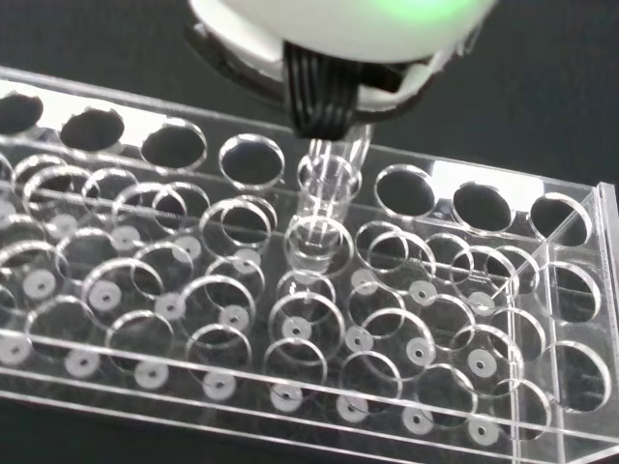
Q1. Tell me the distance from the viewpoint to the point at (73, 168). I need it in inches.
A1. Approximately 9.8in.

Q2. How far is the point at (335, 317) located from the point at (192, 234), in inches?
A2. Approximately 2.7in.

Q3. Taking depth into account, what's the distance between the point at (73, 168) and the point at (482, 192), in inches?
A3. Approximately 7.1in.

